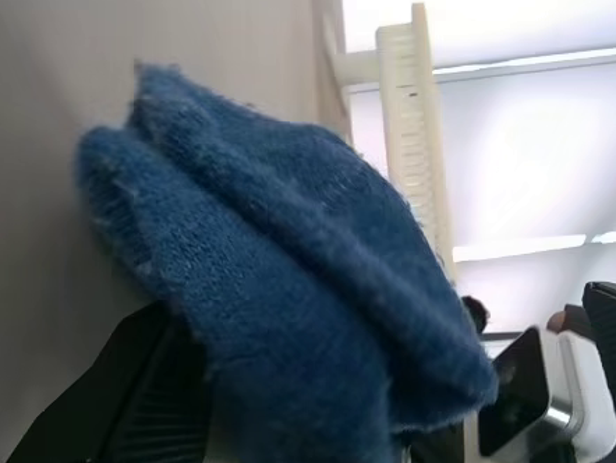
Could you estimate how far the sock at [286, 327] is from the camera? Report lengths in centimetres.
Approx. 8 centimetres
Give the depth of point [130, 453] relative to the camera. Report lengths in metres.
Approx. 0.06 metres
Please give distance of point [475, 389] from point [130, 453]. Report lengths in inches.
Approx. 2 inches
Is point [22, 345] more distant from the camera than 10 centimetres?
No
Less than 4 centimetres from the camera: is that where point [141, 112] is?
No
